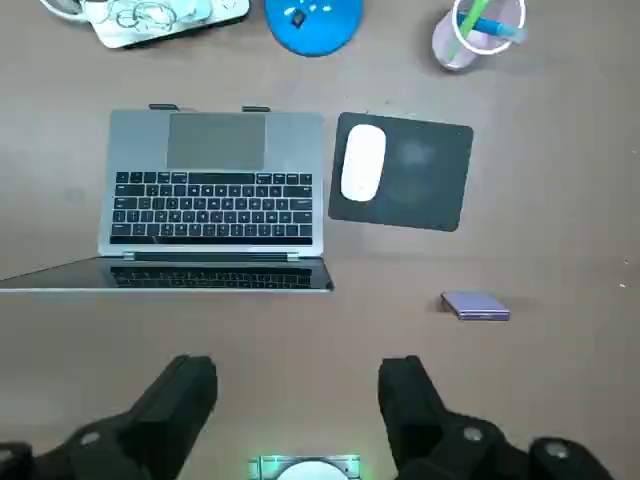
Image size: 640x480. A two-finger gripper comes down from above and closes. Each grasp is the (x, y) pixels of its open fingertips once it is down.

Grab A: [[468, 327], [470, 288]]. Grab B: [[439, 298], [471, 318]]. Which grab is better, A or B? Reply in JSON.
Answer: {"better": "A", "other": "slips"}

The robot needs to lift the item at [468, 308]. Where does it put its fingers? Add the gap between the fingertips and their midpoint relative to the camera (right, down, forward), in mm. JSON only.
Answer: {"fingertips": [[474, 289], [475, 326]], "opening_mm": 59, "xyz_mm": [228, 96, 579]}

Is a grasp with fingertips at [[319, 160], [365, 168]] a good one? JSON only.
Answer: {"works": false, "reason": "finger_hits_object"}

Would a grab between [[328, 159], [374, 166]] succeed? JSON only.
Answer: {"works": false, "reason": "finger_hits_object"}

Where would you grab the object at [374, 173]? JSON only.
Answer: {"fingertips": [[337, 159], [386, 167]]}

